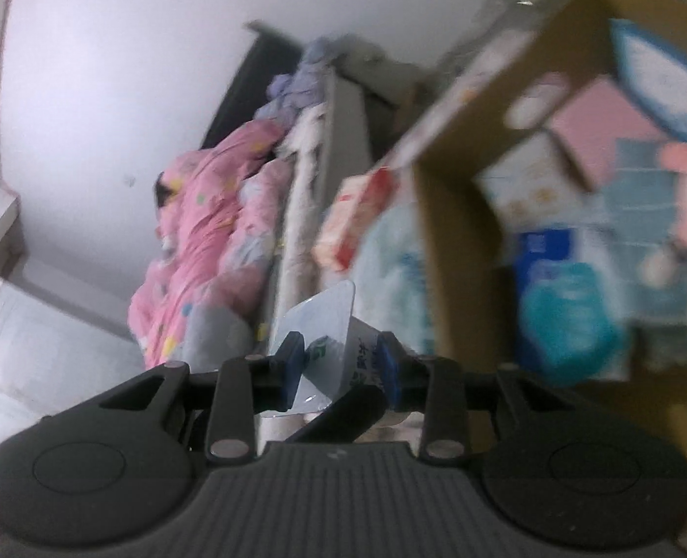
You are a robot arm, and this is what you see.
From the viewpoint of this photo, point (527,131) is 32.1 cm away.
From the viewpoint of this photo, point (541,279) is 25.3 cm away.
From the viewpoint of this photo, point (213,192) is 152.4 cm away.
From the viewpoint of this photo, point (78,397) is 237.4 cm away.
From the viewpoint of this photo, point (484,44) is 139.1 cm away.
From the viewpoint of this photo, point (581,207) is 26.8 cm away.
